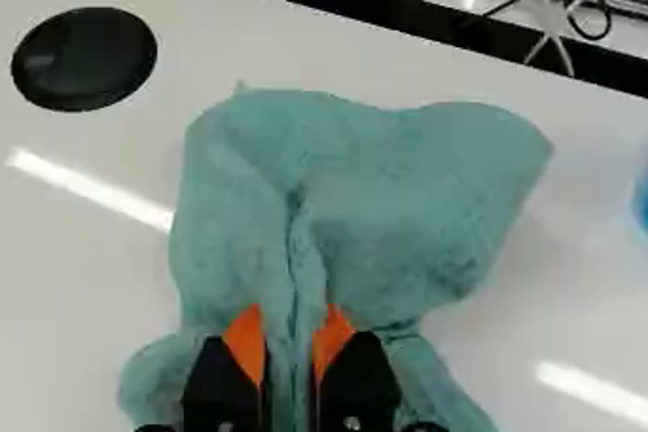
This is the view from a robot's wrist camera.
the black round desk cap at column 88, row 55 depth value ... 0.284 m
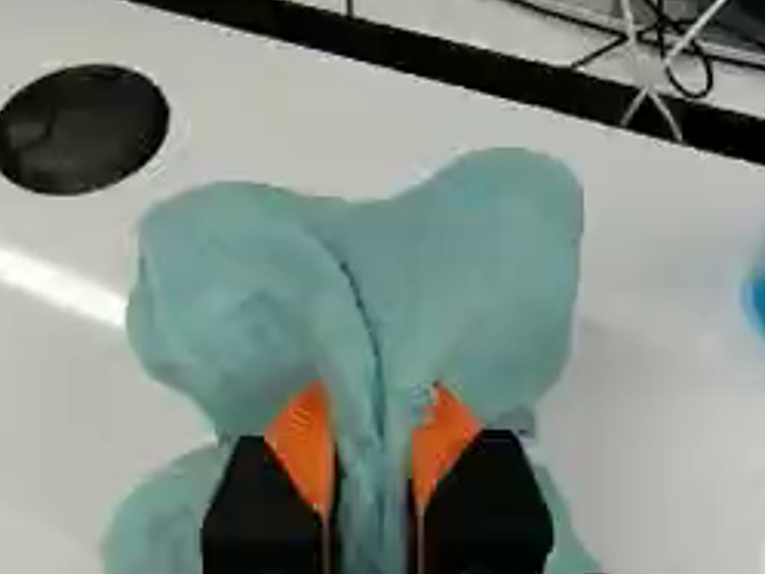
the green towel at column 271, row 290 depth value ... 0.169 m
